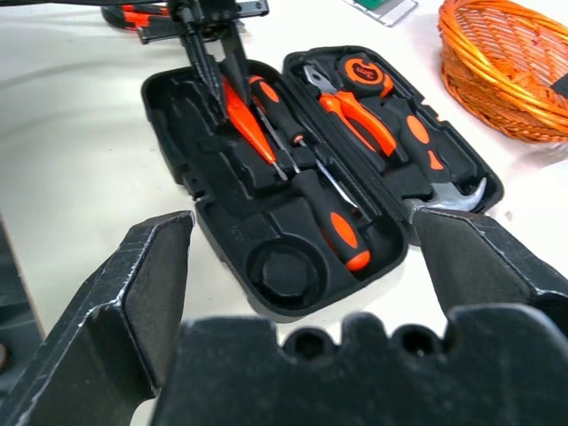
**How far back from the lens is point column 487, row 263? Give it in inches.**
2.7 inches

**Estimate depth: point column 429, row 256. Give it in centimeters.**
9.7 centimeters

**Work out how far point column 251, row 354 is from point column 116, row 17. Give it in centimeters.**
44.0 centimeters

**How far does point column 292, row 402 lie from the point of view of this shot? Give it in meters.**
0.048 meters

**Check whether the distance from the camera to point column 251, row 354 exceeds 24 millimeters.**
yes

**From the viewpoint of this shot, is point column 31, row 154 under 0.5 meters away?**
yes

